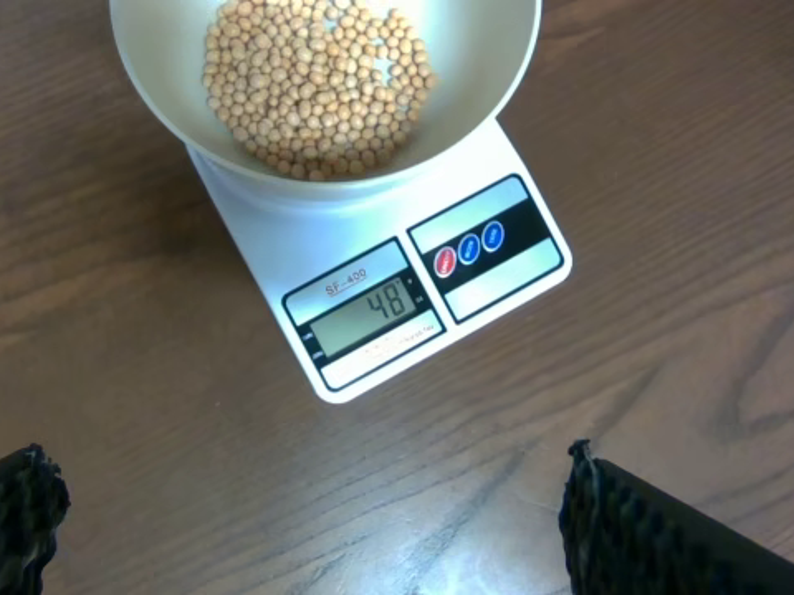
- end effector to the white scale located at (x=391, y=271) axial (cm): 18.1
- fingertip move to the white bowl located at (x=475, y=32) (cm): 7.1 right, 7.4 up and 19.7 forward
- TCP lateral offset to the white scale (cm): 3.7 right
- end effector advance needed to reach the display (cm): 17.2
